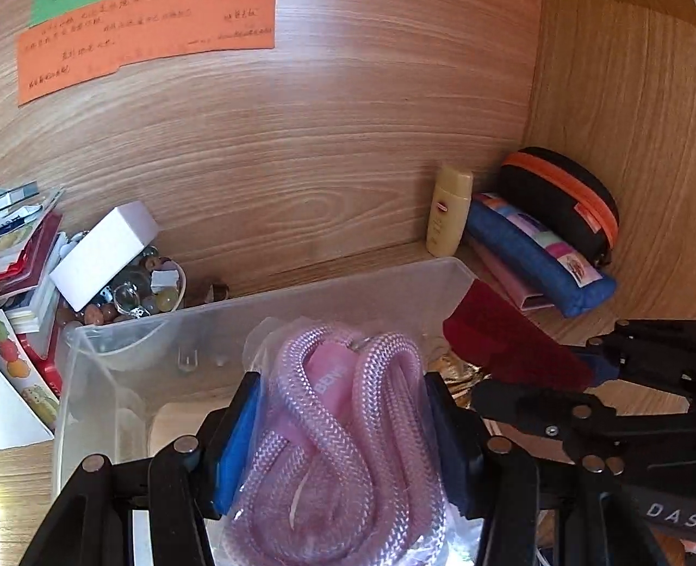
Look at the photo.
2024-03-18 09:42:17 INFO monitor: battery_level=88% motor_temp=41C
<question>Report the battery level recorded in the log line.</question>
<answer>88%</answer>
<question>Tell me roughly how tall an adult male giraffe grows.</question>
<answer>An adult male giraffe usually grows to around 5 to 5.5 metres tall.</answer>
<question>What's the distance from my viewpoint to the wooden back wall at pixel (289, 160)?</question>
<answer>~10.8 inches</answer>
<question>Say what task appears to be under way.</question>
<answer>A gripper seems to be moving a packaged pink cord into or out of a clear plastic bin.</answer>
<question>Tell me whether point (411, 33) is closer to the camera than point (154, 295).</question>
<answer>no</answer>
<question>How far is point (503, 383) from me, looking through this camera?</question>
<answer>~4.6 inches</answer>
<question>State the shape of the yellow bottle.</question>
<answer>It is an upright, slim bottle with rounded edges.</answer>
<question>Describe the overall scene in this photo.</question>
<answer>A black gripper holds a clear plastic package of pink braided cord over a translucent plastic bin in a wood-grain shelf or cubicle. Books, a white box and beads sit to the left, while a yellow bottle and some pouches sit in the back right corner. Orange and green paper notes are stuck to the back panel.</answer>
